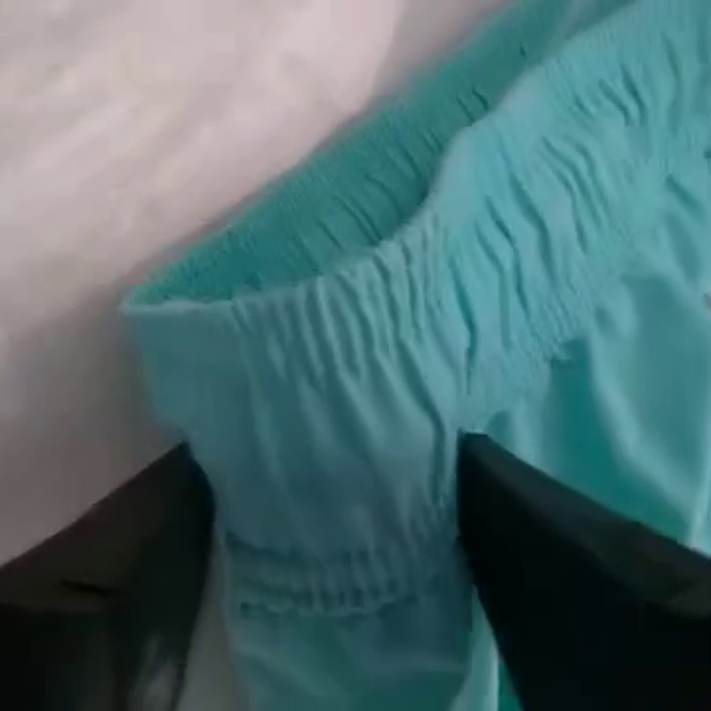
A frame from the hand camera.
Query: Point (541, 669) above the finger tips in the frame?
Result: no
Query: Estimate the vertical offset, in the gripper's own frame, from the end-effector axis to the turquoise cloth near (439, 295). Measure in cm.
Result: 2.8cm up
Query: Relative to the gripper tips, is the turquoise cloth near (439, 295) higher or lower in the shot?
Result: higher
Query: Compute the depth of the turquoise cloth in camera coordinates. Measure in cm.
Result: 10.6cm
